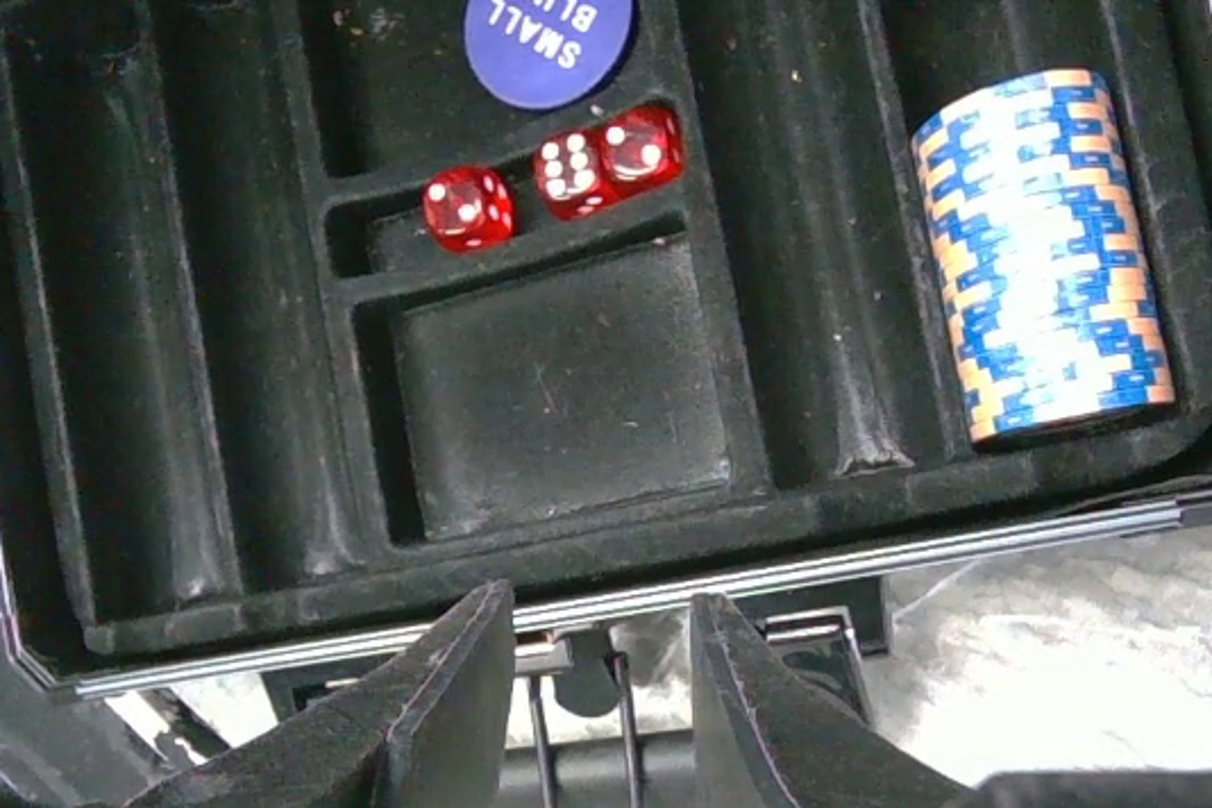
- Teleop here, how wide is the dice at pixel (466,196) so I can set the jaws, in millimeters?
- 23 millimetres
- how far between the dice at pixel (466,196) and the blue round button at pixel (554,7)
(Unit: millimeters)
- 54 millimetres
- Camera-to-blue round button at pixel (554,7) range, in millimeters?
- 256 millimetres
- Tell me the distance from the viewpoint to the dice at pixel (466,196). (Unit: millimeters)
- 258 millimetres
